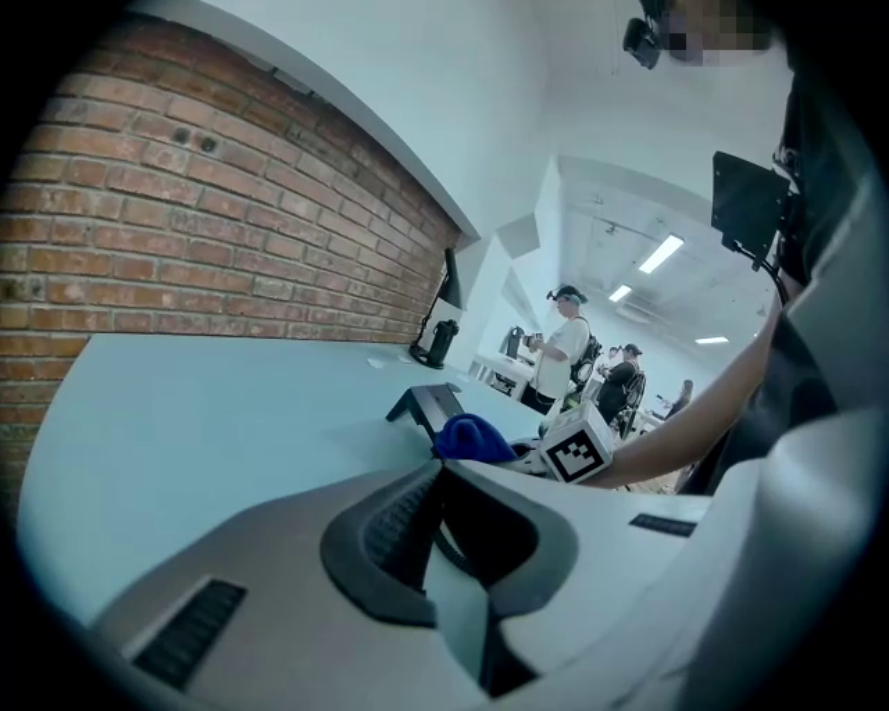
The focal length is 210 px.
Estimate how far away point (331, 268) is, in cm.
60.2
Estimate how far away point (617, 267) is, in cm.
350.7
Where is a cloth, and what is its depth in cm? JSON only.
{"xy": [467, 435], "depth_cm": 31.4}
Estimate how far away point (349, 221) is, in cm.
57.3
